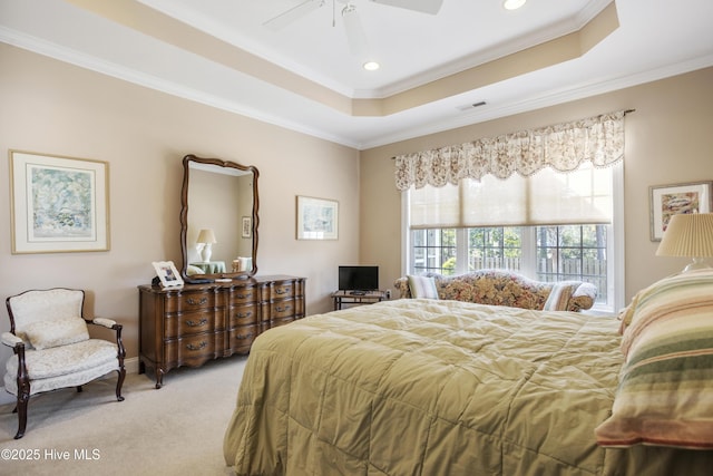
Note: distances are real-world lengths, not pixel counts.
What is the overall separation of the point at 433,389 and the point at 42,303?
10.5 feet

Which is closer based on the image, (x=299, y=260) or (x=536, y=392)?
(x=536, y=392)

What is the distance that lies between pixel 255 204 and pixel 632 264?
13.3ft

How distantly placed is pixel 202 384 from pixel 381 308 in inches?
75.4

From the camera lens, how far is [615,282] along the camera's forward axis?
3447 mm

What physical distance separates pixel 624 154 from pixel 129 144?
190 inches

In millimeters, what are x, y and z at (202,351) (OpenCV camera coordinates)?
(-1492, 1099, 3322)

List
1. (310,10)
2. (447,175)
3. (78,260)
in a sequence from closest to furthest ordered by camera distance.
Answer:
1. (310,10)
2. (78,260)
3. (447,175)

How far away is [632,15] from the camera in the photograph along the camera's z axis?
2439mm

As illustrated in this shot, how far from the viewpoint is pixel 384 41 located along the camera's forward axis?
130 inches

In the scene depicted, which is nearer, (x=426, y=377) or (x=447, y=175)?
(x=426, y=377)

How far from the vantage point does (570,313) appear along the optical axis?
2.30 m

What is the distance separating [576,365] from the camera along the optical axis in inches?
52.3

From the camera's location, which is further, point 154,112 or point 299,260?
point 299,260

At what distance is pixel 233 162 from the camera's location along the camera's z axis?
13.3 feet

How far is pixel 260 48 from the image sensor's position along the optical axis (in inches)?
133

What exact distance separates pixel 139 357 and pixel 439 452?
10.9 feet

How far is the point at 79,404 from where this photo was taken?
270 cm

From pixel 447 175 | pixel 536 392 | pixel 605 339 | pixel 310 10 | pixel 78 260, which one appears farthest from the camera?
pixel 447 175

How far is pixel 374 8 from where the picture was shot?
2.83m

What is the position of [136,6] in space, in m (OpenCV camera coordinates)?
(-1.69, -1.78, 2.64)

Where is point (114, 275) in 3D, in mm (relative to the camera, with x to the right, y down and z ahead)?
(-2282, 357, 3236)

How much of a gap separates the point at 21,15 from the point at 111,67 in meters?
0.70
